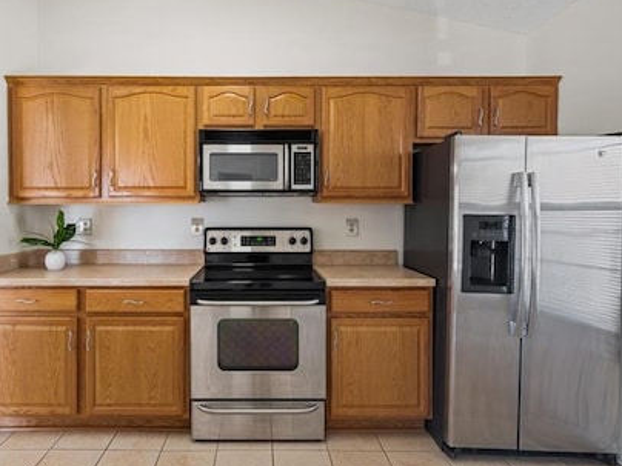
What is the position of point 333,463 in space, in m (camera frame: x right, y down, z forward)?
(0.10, 1.19, 2.59)

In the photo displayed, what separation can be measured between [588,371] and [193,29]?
3.13 meters

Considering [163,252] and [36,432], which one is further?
[163,252]

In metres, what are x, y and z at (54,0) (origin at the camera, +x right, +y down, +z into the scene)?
(-1.79, -1.62, 3.14)

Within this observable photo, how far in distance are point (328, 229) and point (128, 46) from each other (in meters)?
1.91

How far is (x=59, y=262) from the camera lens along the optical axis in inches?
118

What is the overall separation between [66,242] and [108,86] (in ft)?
3.70

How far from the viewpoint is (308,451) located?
8.86 ft

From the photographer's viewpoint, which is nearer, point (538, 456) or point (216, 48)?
point (538, 456)

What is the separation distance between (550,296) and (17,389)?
2916 millimetres

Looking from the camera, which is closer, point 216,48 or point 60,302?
point 60,302

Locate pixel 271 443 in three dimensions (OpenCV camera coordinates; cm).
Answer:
(-23, 117, 275)

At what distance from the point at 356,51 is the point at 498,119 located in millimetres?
1050

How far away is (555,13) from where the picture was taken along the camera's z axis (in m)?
3.15

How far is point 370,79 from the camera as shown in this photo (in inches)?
120

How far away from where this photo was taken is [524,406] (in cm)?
267

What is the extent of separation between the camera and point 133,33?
10.6 feet

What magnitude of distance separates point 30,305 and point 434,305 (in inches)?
90.2

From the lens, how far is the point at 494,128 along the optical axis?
3.15 metres

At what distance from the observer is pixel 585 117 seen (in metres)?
2.94

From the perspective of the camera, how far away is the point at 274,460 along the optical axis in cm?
258
